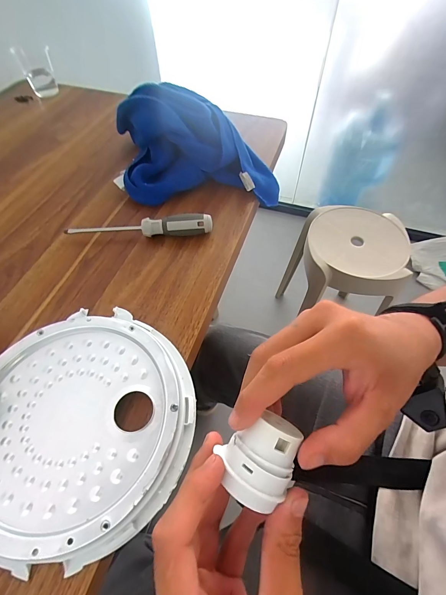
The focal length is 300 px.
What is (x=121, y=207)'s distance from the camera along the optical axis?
425 mm

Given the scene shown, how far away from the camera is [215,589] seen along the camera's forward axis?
0.159 m

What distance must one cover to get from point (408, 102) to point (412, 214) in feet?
1.505

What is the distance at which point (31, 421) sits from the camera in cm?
25.3

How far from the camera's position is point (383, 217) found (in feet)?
2.626

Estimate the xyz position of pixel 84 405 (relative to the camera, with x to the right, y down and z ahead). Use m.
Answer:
(-0.121, 0.094, 0.261)

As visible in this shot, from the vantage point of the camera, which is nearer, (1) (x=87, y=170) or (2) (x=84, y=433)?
(2) (x=84, y=433)

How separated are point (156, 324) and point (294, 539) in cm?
21.9

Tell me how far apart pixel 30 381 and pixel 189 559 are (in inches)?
8.53

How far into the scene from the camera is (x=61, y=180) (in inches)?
18.33

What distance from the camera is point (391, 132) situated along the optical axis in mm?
1084

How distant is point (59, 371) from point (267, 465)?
216mm

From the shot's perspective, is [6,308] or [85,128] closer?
[6,308]

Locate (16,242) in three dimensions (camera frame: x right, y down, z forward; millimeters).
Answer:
(-269, -71, 389)

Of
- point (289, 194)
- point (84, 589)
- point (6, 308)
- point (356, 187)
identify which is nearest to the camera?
point (84, 589)

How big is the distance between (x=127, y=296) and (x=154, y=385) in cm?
11.8

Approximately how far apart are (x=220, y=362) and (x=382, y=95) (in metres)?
1.150

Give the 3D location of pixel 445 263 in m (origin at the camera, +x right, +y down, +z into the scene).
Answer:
(0.912, -0.140, 1.222)

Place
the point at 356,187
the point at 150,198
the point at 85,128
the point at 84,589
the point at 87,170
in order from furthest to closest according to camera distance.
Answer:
the point at 356,187, the point at 85,128, the point at 87,170, the point at 150,198, the point at 84,589

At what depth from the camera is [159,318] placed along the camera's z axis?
0.322 m

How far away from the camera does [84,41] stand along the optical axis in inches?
34.61

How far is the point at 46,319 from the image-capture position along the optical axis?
1.068 feet

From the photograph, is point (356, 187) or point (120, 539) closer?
point (120, 539)
